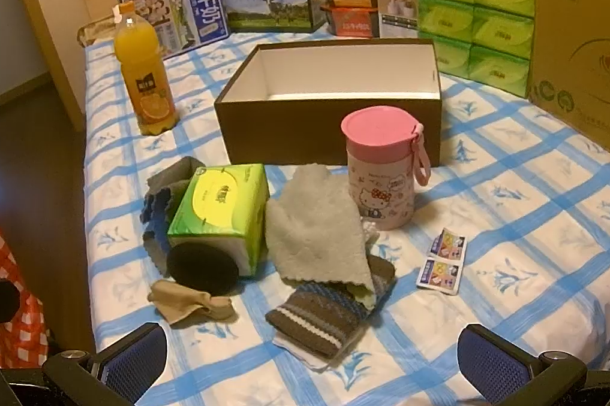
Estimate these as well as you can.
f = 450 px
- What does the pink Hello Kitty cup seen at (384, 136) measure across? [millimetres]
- 101 millimetres.
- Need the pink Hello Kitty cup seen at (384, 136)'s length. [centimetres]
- 15.9 centimetres.
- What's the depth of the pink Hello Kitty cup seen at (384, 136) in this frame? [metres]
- 0.511 metres.
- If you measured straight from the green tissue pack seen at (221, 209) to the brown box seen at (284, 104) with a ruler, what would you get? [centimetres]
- 20.3 centimetres.
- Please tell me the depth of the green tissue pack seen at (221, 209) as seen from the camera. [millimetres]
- 529 millimetres.
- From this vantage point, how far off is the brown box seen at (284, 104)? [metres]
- 0.640 metres.
